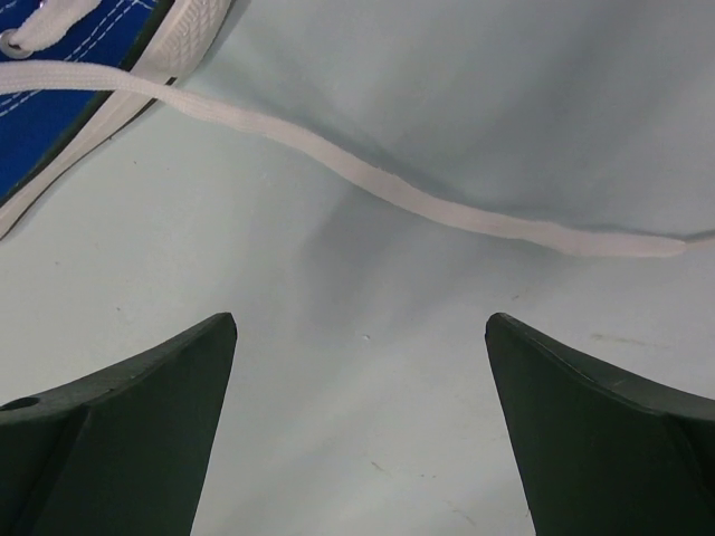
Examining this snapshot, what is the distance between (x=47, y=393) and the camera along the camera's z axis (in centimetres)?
7.9

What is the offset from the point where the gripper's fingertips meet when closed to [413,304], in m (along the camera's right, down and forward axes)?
(0.025, -0.001, 0.051)

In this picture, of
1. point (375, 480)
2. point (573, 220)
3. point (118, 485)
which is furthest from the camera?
point (375, 480)

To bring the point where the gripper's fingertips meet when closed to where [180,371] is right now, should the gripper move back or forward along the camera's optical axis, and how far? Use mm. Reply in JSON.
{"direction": "back", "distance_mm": 44}

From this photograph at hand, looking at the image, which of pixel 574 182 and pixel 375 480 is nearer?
pixel 574 182

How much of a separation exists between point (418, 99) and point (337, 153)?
0.125ft

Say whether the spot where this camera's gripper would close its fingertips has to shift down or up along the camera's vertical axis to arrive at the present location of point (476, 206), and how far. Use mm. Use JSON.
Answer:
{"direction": "up", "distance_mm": 43}

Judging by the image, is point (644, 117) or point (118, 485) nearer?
point (118, 485)

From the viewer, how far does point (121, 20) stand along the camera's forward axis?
0.466 ft

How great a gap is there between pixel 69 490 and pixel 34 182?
0.17 m

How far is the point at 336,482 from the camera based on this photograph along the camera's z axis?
9.96 inches

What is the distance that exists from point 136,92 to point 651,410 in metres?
0.19

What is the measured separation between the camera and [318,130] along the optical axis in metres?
0.18

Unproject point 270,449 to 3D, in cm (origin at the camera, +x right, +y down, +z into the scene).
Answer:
(-5.3, 10.3, 25.1)

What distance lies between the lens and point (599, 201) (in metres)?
0.17

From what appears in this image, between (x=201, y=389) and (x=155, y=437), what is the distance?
25mm

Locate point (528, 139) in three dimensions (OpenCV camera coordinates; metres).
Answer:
(0.064, -0.050, 0.166)

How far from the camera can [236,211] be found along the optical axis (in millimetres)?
197

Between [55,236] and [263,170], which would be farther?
[55,236]

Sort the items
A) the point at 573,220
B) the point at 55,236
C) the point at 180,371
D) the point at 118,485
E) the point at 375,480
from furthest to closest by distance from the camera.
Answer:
1. the point at 375,480
2. the point at 55,236
3. the point at 573,220
4. the point at 180,371
5. the point at 118,485

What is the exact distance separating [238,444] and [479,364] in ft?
0.49

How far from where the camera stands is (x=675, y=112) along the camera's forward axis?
154mm

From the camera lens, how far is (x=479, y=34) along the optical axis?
15.5cm

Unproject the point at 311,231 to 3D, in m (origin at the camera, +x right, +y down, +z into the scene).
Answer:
(-0.023, -0.017, 0.195)

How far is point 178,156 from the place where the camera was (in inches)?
7.55

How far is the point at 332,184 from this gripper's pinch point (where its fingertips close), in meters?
0.07

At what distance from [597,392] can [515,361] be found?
0.04m
